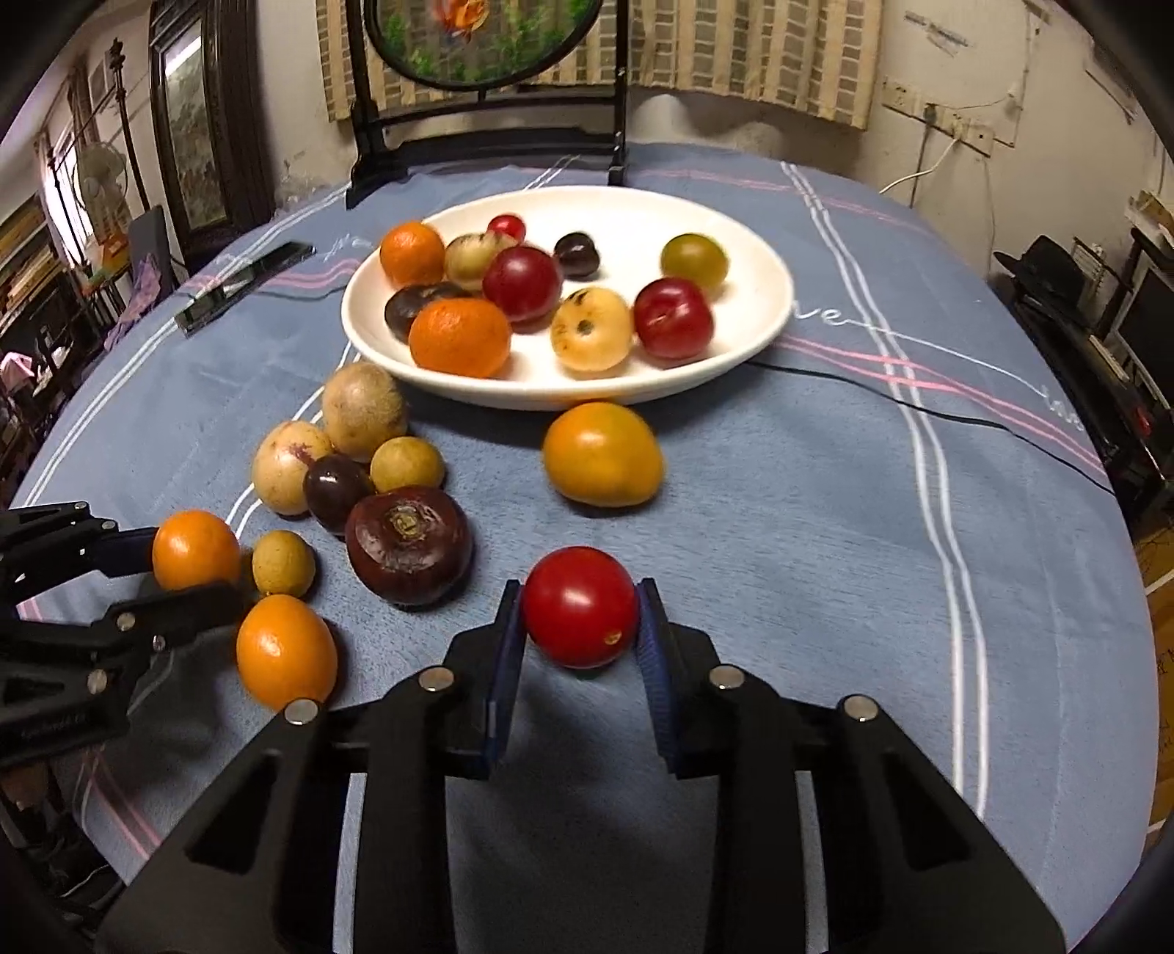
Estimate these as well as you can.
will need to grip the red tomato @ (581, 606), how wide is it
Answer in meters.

About 0.028 meters.

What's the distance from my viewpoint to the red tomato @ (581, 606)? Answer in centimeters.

About 10.1 centimeters.

